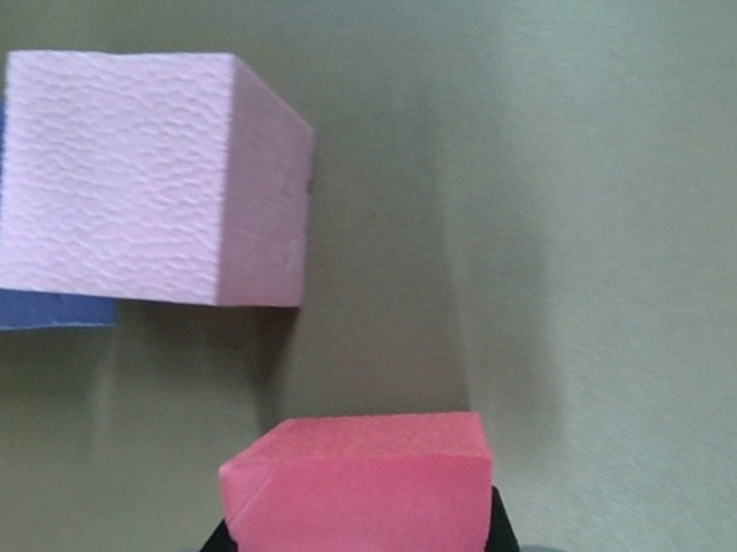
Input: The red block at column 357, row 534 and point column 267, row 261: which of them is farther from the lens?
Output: Point column 267, row 261
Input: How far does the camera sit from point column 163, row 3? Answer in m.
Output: 0.216 m
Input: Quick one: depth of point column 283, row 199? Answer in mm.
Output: 180 mm
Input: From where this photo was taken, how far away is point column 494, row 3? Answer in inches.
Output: 7.6 in
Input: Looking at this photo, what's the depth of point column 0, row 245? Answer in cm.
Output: 15.3 cm
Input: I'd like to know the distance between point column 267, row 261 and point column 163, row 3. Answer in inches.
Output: 4.3 in
